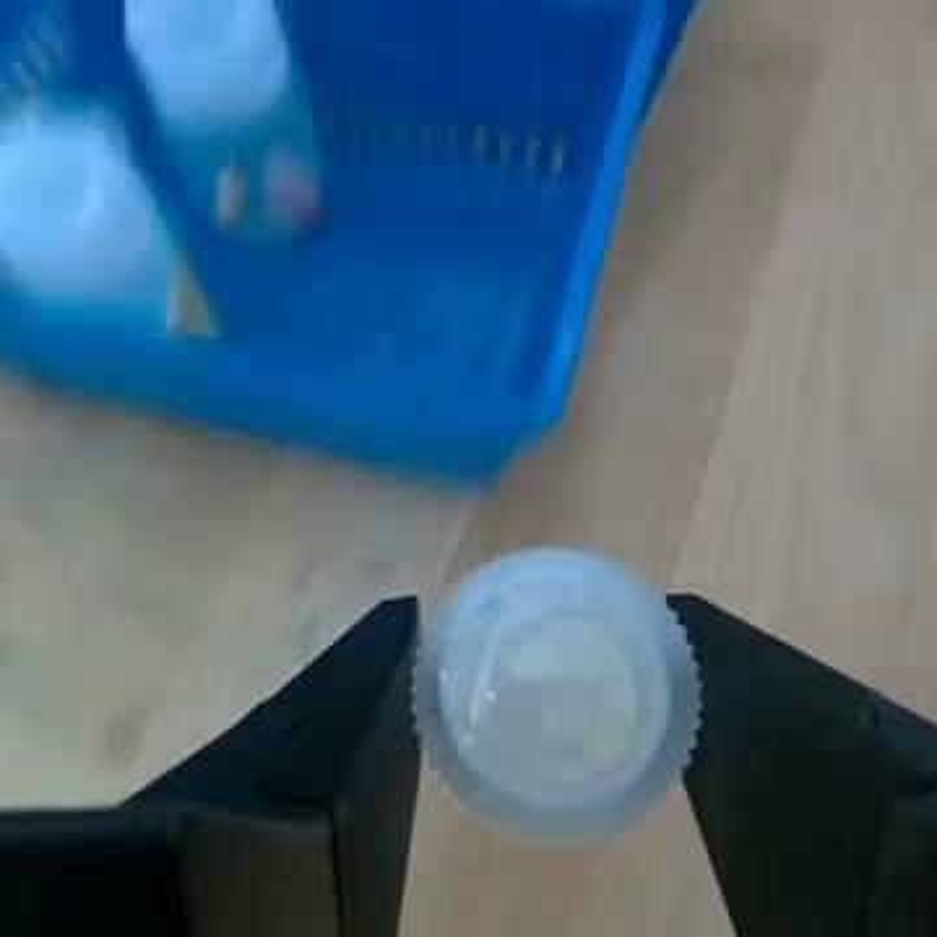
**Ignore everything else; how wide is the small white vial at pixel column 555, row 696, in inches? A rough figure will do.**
Roughly 1 inch

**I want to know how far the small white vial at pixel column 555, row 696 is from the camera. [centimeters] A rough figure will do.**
Roughly 8 centimeters

